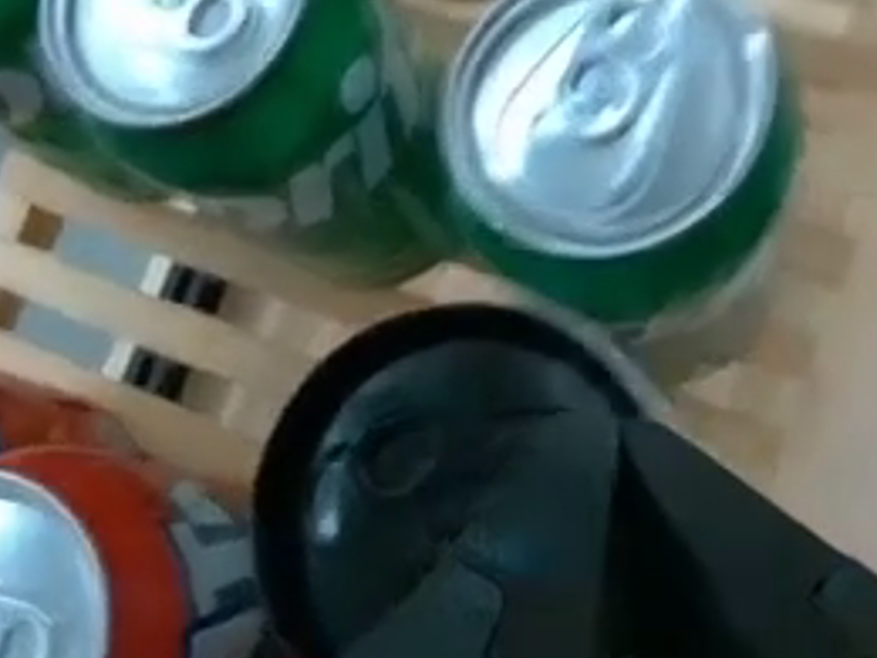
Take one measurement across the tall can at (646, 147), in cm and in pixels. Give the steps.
Actual size ≈ 6.0 cm
Endpoints: (473, 35), (773, 229)
Size in the image = sqrt((773 - 473)^2 + (229 - 35)^2) = 357 px
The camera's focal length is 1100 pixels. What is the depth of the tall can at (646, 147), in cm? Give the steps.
Depth = focal length * actual size / size in the image = 1100 * 6.0 / 357 = 18.5 cm
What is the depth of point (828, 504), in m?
0.429
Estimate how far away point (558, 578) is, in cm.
7.1
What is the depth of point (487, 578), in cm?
7.1
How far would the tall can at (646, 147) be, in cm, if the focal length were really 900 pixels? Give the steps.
Depth = focal length * actual size / size in the image = 900 * 6.0 / 357 = 15.1 cm
